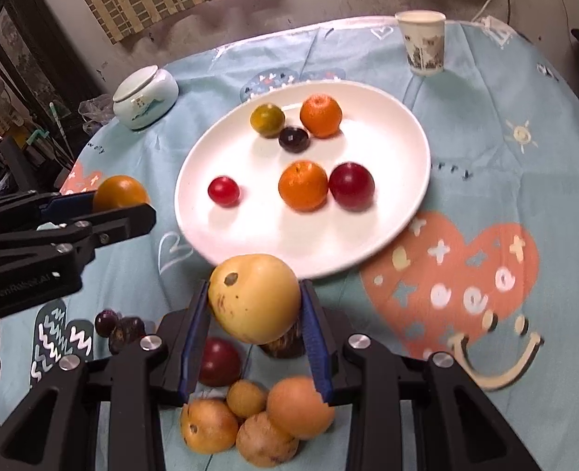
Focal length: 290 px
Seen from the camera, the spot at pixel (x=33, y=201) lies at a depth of 12.2 cm.
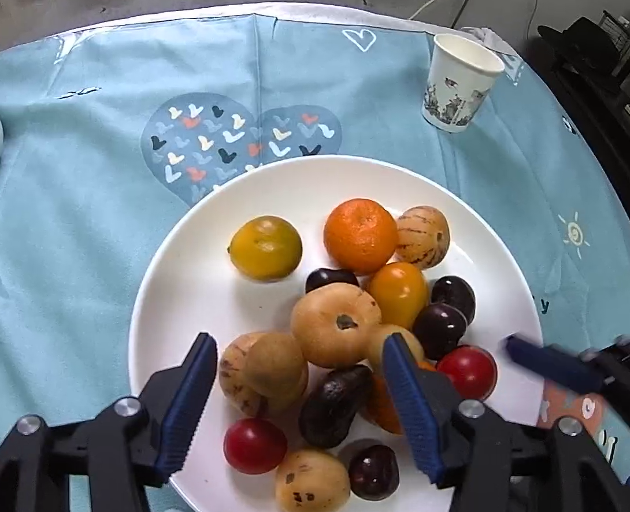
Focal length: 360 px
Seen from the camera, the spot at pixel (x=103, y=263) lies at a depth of 20.9 cm.
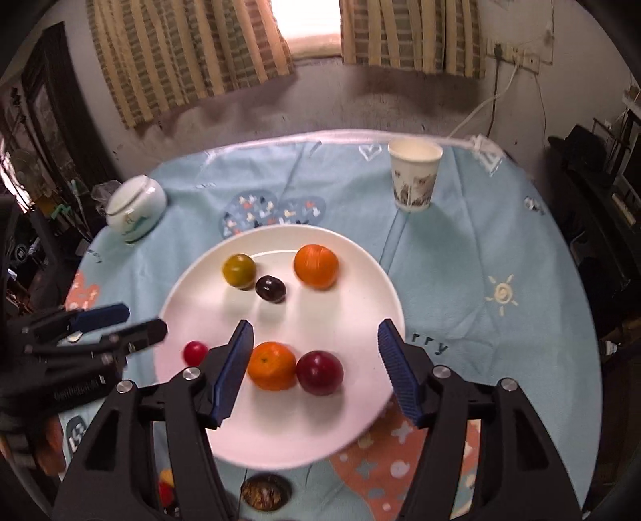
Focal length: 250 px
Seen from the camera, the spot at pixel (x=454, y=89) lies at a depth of 62.7 cm.
